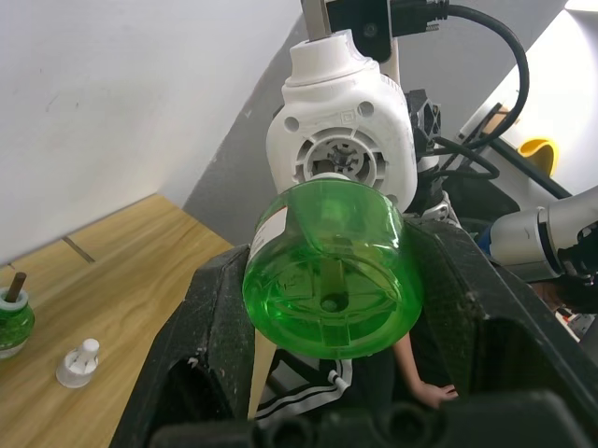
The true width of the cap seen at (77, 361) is 1.0 inches.
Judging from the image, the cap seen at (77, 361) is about 1.6 inches long.
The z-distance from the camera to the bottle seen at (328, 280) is 3.4 inches.
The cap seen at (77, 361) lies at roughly 10.9 inches from the camera.
